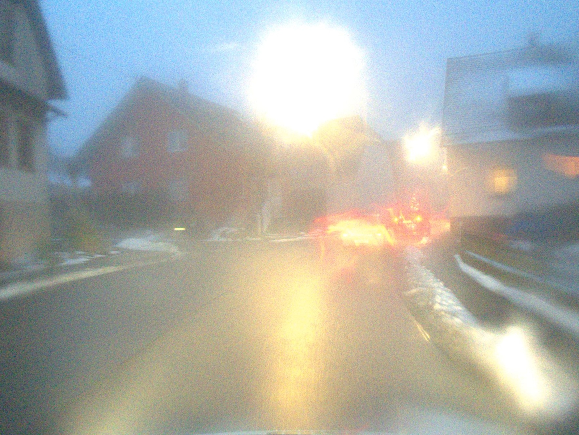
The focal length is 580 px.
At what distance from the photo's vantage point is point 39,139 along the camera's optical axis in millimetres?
17829

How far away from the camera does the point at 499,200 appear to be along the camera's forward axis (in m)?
26.8

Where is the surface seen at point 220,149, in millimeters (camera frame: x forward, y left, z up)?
(34856, 4142, 3844)

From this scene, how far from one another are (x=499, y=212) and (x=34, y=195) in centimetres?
1966

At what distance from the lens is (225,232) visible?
30.1 m

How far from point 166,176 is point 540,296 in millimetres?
29358

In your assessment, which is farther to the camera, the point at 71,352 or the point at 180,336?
the point at 180,336

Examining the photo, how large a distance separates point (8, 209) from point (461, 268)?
1230 centimetres

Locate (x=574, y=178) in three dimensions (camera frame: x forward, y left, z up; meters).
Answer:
(25.87, -12.54, 1.63)

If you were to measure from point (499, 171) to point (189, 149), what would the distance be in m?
18.0

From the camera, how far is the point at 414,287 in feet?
38.7

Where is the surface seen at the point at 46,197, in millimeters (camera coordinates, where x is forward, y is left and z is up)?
(18318, 7655, 597)

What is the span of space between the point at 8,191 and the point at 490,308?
42.0 ft

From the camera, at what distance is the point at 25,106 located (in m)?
16.6

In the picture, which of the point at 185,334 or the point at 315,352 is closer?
the point at 315,352

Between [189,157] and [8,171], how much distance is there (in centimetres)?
2011

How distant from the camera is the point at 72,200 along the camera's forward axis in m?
19.5

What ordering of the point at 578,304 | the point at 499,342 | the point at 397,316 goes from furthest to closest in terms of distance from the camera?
the point at 397,316
the point at 578,304
the point at 499,342

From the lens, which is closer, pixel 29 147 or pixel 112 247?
pixel 29 147

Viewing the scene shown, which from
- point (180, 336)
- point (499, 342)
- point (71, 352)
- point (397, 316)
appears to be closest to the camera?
point (499, 342)

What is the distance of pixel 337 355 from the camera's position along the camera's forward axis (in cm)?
667

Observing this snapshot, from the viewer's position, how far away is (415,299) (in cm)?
1049

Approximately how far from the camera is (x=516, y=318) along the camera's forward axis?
8.37 metres
